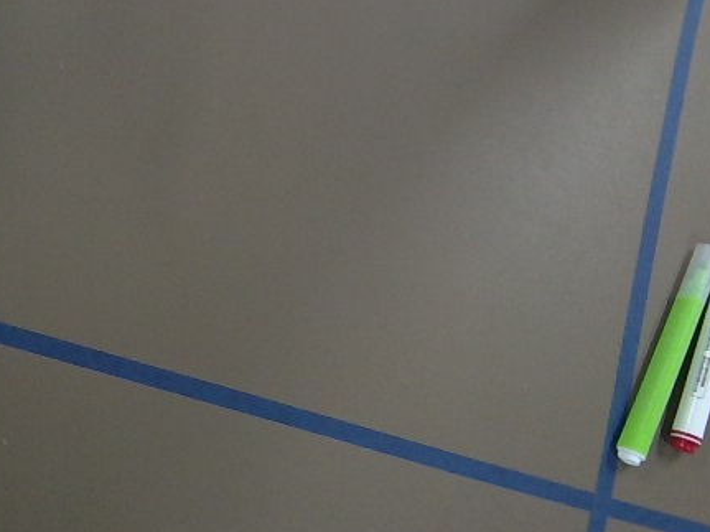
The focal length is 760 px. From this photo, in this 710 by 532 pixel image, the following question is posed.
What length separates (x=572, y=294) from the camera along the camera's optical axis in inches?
16.95

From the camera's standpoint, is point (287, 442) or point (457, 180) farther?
point (457, 180)

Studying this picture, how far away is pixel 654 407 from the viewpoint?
417 millimetres

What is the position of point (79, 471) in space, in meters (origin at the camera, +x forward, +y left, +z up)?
(0.363, 0.132, -0.099)

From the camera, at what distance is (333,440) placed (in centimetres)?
39.0

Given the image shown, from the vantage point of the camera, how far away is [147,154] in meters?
0.394

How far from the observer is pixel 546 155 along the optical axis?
0.441m

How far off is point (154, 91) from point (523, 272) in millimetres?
222

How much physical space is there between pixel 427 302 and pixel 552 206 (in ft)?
0.305

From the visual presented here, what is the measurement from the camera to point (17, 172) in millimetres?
380

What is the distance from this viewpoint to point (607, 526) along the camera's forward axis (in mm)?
412

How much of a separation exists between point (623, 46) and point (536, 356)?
19.5 cm

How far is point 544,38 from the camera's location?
0.454 m

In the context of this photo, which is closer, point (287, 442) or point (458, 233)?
point (287, 442)

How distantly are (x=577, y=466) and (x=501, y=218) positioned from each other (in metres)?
0.140

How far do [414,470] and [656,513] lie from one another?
0.448ft

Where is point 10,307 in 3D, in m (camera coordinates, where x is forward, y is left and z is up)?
(0.369, 0.169, -0.020)

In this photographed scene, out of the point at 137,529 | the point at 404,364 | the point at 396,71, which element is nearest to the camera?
the point at 137,529

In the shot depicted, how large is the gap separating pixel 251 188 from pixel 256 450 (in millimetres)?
135

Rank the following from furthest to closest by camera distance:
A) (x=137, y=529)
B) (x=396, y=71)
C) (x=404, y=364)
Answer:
(x=396, y=71), (x=404, y=364), (x=137, y=529)

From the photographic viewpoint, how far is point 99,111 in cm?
39.3

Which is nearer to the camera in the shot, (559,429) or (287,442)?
(287,442)

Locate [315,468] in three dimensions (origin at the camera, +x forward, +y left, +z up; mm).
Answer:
(386, 20, -102)
